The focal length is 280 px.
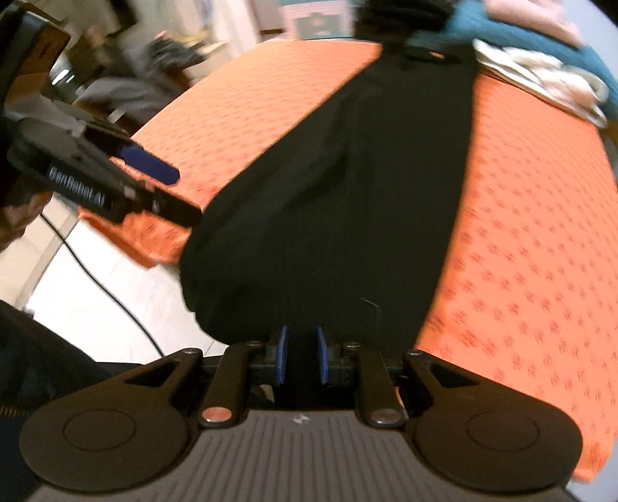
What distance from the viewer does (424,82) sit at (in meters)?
0.302

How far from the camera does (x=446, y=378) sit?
72 mm

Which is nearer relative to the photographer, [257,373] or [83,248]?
[257,373]

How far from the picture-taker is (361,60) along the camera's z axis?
1.417ft

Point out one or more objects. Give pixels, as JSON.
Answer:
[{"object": "cable", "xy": [114, 299]}]

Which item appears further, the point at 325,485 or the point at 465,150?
the point at 465,150

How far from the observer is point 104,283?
1282 mm

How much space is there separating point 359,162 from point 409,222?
0.080 meters

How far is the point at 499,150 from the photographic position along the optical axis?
266 mm

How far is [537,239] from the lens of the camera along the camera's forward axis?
0.204m

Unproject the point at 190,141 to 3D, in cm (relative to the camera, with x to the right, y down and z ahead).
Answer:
(-16.4, -18.0, 37.7)

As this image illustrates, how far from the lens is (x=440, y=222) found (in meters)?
0.215

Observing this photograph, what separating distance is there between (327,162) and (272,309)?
0.486 feet

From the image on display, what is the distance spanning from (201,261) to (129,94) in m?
0.540

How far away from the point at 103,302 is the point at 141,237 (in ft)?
4.235

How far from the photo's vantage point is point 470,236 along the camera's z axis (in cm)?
22.0

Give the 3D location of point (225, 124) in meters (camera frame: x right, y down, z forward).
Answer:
(-0.111, -0.203, 0.378)

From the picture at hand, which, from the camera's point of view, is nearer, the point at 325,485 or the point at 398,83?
the point at 325,485
